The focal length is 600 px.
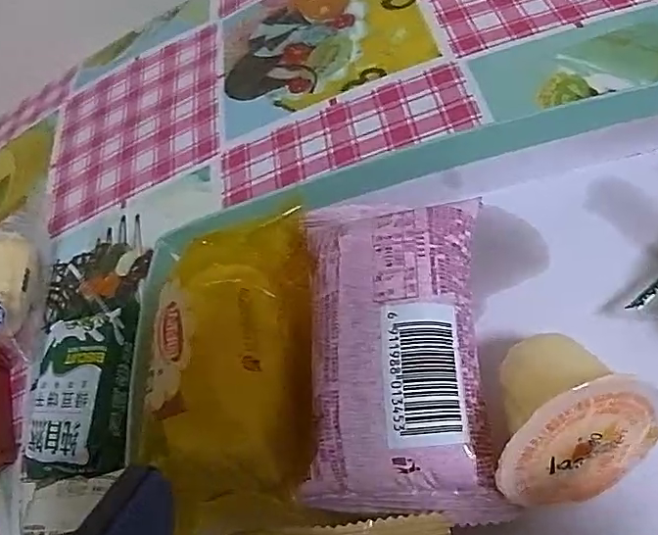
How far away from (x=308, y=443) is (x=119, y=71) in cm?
31.2

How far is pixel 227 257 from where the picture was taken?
19.0cm

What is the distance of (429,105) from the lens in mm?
256

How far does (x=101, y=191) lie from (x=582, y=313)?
260 millimetres

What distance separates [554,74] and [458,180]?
7.7 cm

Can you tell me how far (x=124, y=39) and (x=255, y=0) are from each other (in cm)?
11.4

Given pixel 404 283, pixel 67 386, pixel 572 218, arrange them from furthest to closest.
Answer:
1. pixel 67 386
2. pixel 572 218
3. pixel 404 283

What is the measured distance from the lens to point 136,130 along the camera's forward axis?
33.6 centimetres

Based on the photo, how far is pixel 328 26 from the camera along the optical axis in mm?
311

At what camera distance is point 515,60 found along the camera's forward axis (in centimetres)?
25.1

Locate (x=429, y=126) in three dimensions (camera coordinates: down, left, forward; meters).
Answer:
(-0.060, -0.042, 0.250)

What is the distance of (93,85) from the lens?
38.3 cm

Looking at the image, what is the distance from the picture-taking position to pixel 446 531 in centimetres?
14.4

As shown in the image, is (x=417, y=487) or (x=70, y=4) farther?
(x=70, y=4)

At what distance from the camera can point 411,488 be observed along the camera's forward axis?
0.479ft

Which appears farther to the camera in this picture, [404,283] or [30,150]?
[30,150]

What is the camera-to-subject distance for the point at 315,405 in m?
0.163

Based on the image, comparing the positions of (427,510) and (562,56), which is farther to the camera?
(562,56)

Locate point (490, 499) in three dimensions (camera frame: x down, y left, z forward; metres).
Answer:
(0.061, -0.041, 0.146)

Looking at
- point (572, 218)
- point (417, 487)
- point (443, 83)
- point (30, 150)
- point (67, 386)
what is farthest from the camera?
point (30, 150)

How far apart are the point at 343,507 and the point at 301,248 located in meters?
0.083

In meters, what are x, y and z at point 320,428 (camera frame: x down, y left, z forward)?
(0.043, 0.003, 0.158)

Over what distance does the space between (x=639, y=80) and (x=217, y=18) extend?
10.27 inches
